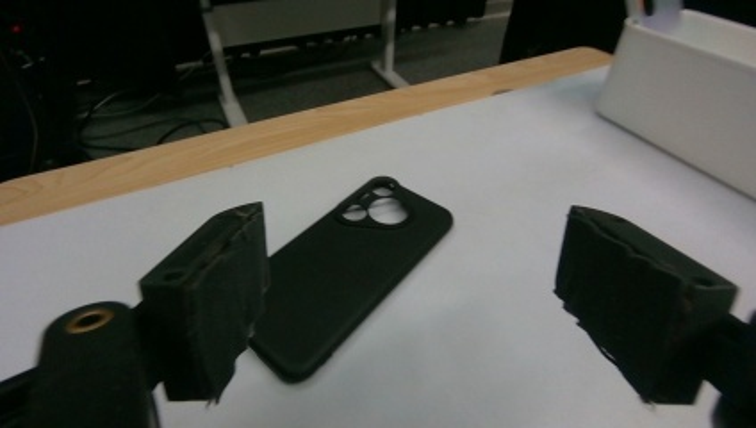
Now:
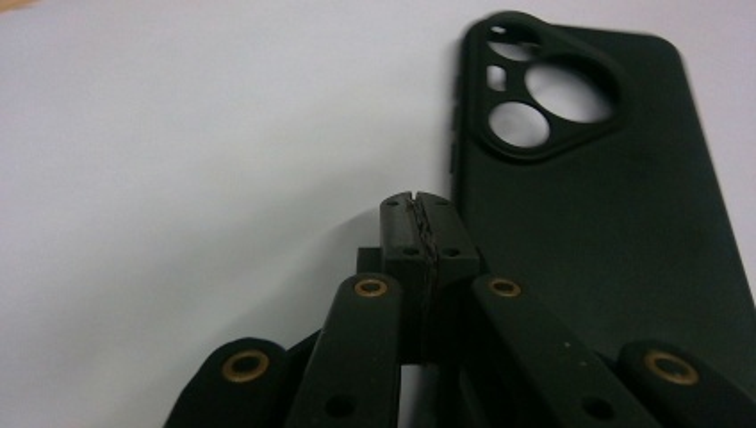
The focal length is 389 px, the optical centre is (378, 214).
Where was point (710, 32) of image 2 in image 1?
[542, 192]
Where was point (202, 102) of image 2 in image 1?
[308, 208]
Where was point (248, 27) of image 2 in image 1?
[329, 179]
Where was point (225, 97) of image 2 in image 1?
[318, 207]
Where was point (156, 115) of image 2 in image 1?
[288, 212]
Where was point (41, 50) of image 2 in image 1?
[237, 184]
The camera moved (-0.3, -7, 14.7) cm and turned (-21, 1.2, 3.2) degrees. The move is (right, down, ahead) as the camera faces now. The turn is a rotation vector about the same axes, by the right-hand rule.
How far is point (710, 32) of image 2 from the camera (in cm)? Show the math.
Same point in image 1: (542, 192)
Lens distortion: small
Without the rotation = (542, 192) rotated by (21, -1.2, -3.2) degrees = (542, 30)
Shift in x = 542 - 710 = -168 px
Pixels from centre = 542 - 378 = 164 px
Depth = (focal length × move right - pixels from centre × move ahead) / shift = (389 × (-0.3) - 164 × 14.7) / (-168) = (-116.7 - 2410.8) / (-168) = -2527.5 / (-168) = 15.0 cm
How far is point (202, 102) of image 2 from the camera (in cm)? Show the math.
Same point in image 1: (308, 208)
Lens distortion: small
Without the rotation = (308, 208) rotated by (21, -1.2, -3.2) degrees = (289, 62)
Shift in x = 289 - 202 = 87 px
Pixels from centre = 289 - 378 = -89 px
Depth = (focal length × move right - pixels from centre × move ahead) / shift = (389 × (-0.3) - (-89) × 14.7) / 87 = (-116.7 - (-1308.3)) / 87 = 1191.6 / 87 = 13.7 cm
